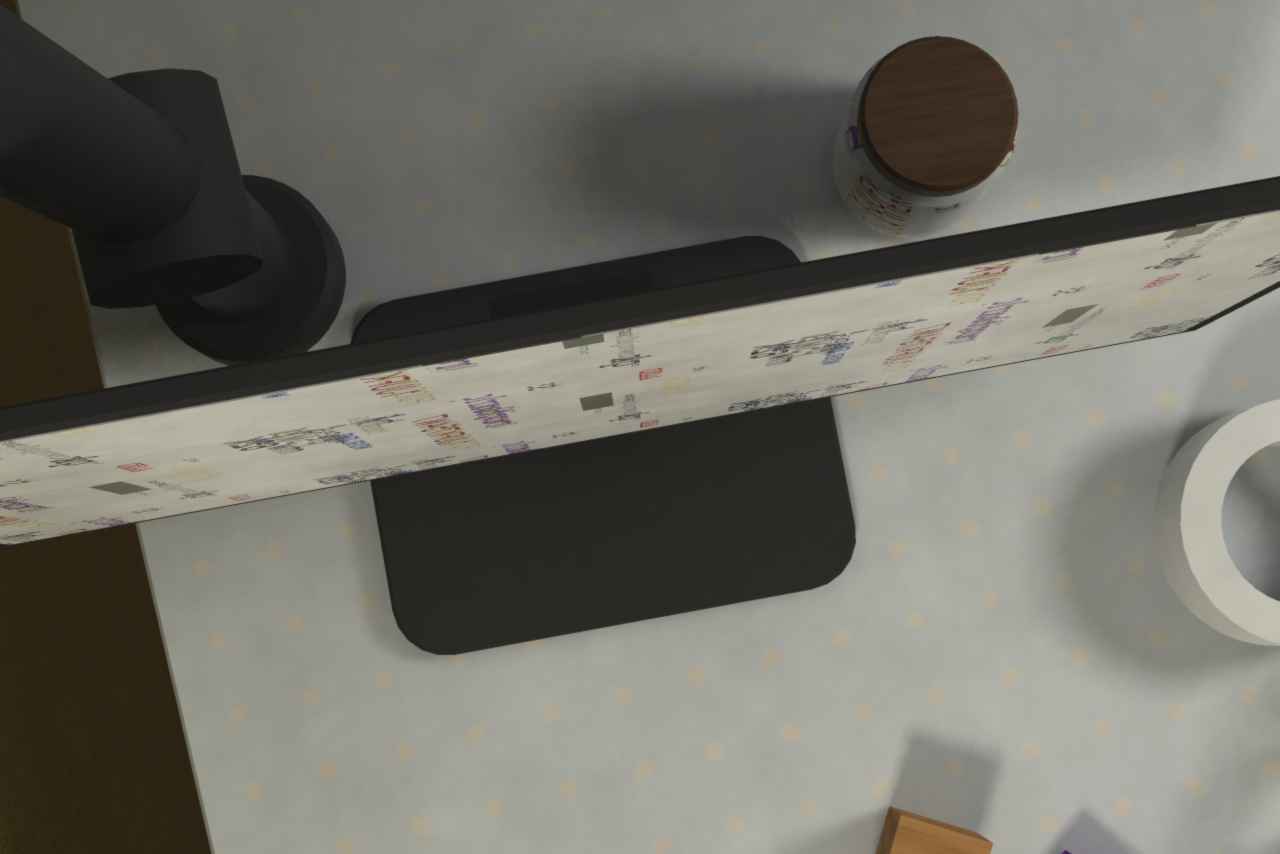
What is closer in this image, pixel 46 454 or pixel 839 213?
pixel 46 454

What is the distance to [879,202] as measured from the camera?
2.928 ft

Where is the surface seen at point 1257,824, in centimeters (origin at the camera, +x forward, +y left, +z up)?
(92.3, -28.7, -18.5)

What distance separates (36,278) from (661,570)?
594mm

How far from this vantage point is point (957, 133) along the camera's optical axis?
2.795 feet

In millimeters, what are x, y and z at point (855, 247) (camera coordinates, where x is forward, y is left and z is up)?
(949, -103, 86)

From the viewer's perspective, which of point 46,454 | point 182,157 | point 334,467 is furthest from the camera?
point 334,467

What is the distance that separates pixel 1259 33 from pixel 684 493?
0.36m

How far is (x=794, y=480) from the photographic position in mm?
929

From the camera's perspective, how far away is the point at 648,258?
93.9cm

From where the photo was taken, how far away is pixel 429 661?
0.93m

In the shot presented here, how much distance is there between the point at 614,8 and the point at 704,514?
24.9 cm

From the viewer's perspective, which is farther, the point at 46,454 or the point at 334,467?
the point at 334,467

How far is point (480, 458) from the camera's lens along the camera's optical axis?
847 mm

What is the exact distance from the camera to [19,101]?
0.56m

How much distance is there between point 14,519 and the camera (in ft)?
2.46

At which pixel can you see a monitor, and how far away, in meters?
[620,377], 0.652 meters

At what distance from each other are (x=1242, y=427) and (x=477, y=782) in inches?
15.19
